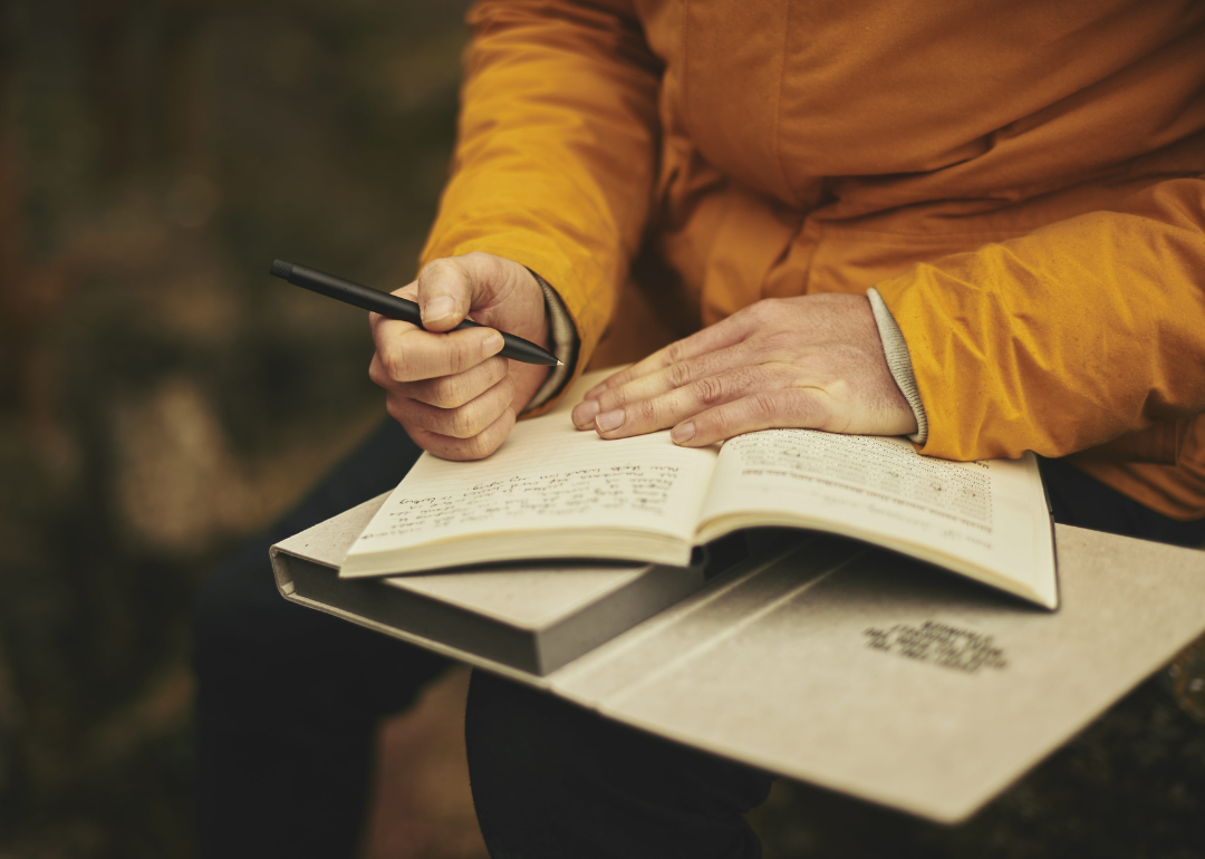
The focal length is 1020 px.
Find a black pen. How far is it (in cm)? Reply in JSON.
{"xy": [396, 307], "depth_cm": 44.3}
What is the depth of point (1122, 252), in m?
0.42
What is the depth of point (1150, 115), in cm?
44.0
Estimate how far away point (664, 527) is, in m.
0.35
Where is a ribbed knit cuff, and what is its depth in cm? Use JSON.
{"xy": [899, 363], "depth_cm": 43.3}
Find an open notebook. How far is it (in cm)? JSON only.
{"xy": [711, 501], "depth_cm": 36.6}
